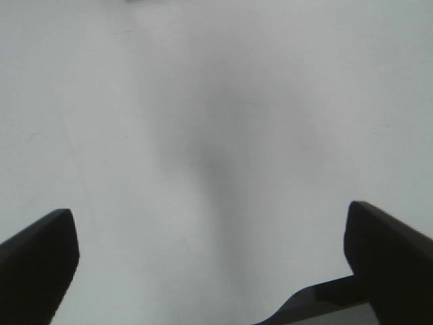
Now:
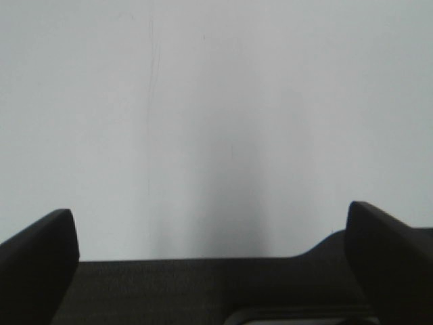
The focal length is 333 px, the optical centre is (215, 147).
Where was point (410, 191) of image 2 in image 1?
hidden
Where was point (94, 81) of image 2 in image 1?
hidden
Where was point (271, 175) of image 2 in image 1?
[231, 271]
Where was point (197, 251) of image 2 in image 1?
out of view
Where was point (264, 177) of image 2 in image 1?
[224, 274]
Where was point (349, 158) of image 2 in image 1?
[298, 238]
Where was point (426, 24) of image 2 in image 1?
[358, 79]
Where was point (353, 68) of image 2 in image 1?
[289, 148]
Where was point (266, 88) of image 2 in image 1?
[208, 190]
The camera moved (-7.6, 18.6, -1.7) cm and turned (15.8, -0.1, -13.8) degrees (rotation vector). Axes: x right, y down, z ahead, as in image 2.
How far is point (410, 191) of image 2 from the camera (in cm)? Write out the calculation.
Same point in image 1: hidden, so can't triangulate
Depth by eye ≈ 31.1 cm
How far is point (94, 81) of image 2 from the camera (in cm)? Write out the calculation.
Same point in image 1: hidden, so can't triangulate
Depth by eye ≈ 32.1 cm
